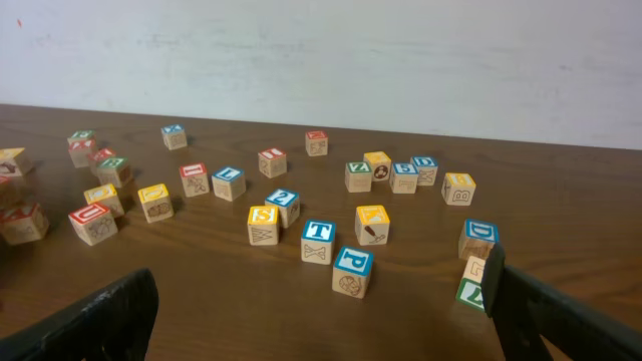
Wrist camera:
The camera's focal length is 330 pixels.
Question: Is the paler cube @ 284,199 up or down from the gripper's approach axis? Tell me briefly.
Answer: Shift down.

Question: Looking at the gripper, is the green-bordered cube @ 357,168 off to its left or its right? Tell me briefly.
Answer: Right, I think.

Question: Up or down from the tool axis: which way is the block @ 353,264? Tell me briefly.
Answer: Move down.

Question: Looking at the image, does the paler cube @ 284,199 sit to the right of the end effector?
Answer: no

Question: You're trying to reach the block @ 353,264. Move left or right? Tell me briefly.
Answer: Right, that's it.

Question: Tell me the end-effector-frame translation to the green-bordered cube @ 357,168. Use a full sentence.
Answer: Move the gripper 0.049 m right, 0.092 m down and 0.318 m forward.

